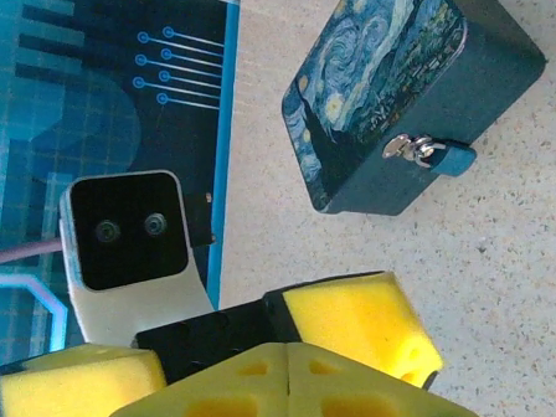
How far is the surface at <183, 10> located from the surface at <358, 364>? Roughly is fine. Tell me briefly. 32 inches or so.
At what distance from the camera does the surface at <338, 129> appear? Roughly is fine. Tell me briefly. Looks like 14 inches.
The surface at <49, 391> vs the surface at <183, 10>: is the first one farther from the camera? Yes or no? No.
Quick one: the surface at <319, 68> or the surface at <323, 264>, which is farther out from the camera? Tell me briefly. The surface at <323, 264> is the more distant one.
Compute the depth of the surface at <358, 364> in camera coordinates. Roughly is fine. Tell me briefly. That's 3 inches.
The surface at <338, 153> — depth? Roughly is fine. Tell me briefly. Looks like 14 inches.
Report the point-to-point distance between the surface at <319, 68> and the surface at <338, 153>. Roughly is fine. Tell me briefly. Best guess: 3 inches.
